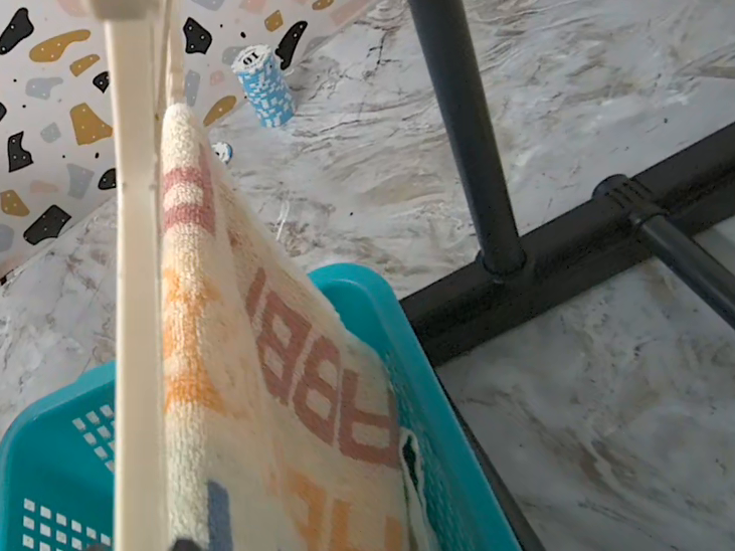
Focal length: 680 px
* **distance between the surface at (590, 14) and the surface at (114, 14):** 0.605m
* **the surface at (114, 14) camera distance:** 0.086m
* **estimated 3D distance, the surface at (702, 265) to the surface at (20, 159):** 0.591m
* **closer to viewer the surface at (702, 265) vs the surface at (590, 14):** the surface at (702, 265)
